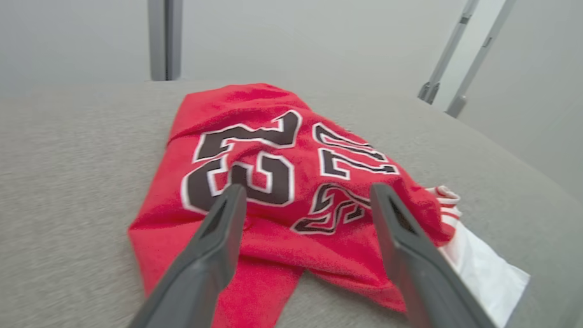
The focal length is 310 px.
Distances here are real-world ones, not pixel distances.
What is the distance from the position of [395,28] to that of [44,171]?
0.96m

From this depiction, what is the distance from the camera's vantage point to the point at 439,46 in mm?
1081

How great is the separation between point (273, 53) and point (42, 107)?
1.931 feet

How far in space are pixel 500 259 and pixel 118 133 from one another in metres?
0.38

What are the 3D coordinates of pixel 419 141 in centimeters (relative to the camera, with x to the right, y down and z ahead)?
(18.9, -3.3, 44.4)

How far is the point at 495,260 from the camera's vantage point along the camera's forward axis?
280 millimetres

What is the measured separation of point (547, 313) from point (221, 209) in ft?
1.07

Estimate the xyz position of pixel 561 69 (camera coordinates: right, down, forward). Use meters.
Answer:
(0.812, -0.286, 0.850)

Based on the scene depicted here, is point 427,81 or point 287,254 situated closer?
point 287,254

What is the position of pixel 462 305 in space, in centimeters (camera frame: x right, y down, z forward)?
(3.5, 2.9, 6.0)

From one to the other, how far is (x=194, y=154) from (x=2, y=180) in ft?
0.43

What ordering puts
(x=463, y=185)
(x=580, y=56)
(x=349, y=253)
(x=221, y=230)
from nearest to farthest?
(x=221, y=230) → (x=349, y=253) → (x=463, y=185) → (x=580, y=56)

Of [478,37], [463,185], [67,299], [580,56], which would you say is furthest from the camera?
[478,37]

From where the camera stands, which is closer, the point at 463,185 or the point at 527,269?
the point at 527,269

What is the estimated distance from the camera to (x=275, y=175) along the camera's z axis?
216mm

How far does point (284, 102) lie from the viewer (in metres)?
0.29

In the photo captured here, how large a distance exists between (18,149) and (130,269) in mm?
151

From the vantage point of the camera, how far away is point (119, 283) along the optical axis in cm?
18.2

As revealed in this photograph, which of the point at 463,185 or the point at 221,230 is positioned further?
the point at 463,185

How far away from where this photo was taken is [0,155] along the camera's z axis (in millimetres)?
240

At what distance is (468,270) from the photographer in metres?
0.25

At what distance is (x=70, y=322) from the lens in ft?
0.53

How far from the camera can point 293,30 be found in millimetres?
790
